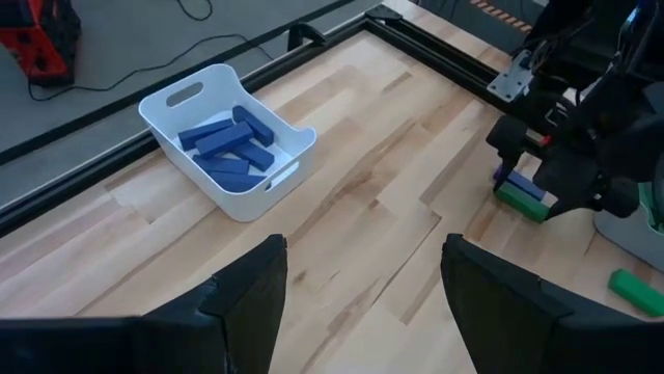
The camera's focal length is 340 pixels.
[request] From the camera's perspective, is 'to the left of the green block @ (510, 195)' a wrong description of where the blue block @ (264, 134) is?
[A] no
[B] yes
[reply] A
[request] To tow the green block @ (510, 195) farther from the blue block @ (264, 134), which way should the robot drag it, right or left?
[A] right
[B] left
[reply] A
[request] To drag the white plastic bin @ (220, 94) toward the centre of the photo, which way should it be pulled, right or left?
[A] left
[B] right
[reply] B
